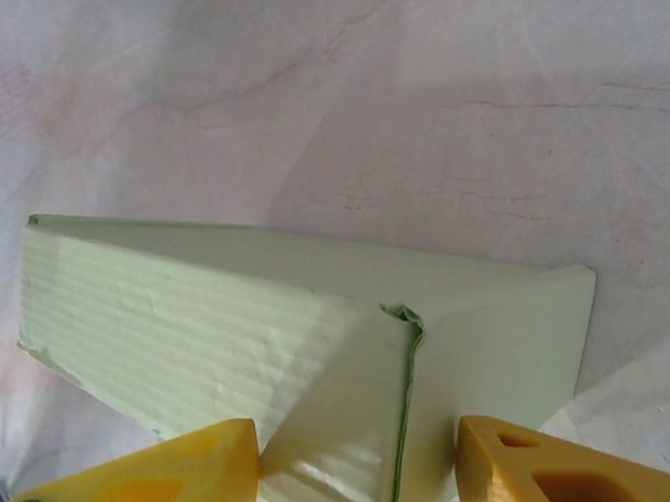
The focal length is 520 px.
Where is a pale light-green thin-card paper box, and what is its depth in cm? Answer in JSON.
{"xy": [356, 348], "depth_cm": 8.1}
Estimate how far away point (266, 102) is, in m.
0.248
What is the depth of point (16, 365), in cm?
43.3
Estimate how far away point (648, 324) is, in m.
0.145
